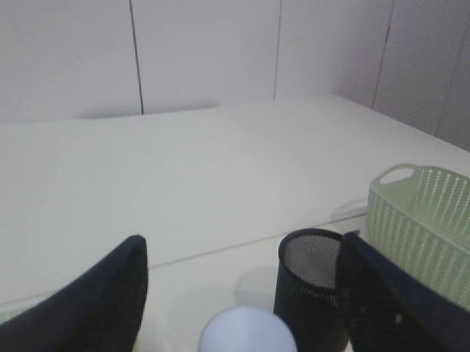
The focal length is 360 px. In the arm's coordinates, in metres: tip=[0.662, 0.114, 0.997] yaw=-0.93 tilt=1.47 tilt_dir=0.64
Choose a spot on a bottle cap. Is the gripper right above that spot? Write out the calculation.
Bottle cap: pixel (245, 337)
Where the gripper would land: (234, 341)
Offset right in the image ~ 0.005 m
Offset up in the image ~ 0.001 m
Image right, in the arm's axes = (cos(yaw), sin(yaw)) = (cos(-0.93), sin(-0.93)) = (0.598, -0.802)
Image up, in the arm's axes = (-sin(yaw), cos(yaw)) = (0.802, 0.598)
Move = offset right * image right + offset up * image up = 0.005 * (0.598, -0.802) + 0.001 * (0.802, 0.598) = (0.004, -0.003) m
Target = tip + move = (0.662, 0.114) + (0.004, -0.003) = (0.666, 0.111) m
Length of the move = sqrt(0.004**2 + (-0.003)**2) = 0.005 m
Lined up (within 0.02 m)? 0.005 < 0.02, so yes
